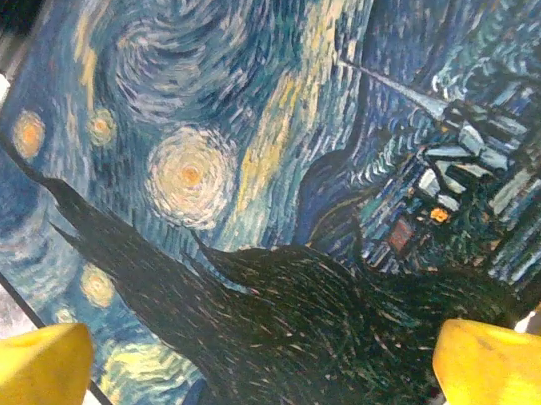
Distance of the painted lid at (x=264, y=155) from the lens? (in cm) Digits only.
10.9

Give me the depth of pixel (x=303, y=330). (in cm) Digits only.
10.8

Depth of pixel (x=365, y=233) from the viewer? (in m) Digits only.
0.100

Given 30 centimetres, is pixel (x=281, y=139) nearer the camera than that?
yes

